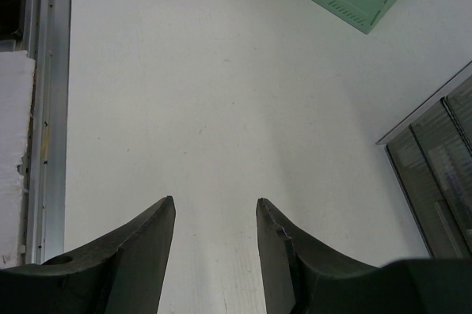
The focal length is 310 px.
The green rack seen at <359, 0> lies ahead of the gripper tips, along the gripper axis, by 363 millimetres.
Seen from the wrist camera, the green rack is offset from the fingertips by 181 millimetres right.
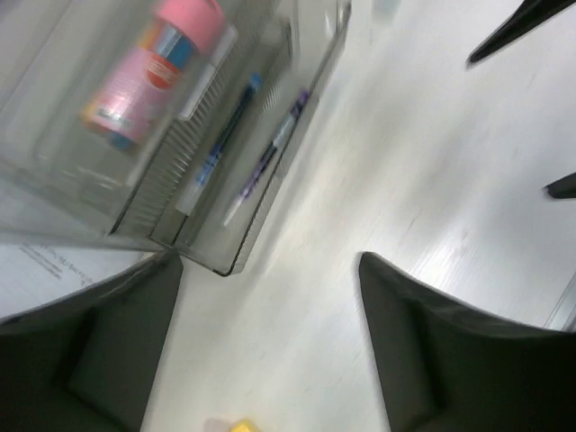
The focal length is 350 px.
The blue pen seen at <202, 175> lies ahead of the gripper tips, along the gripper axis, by 167 millimetres.
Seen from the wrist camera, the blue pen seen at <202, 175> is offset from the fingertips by 71 millimetres left.
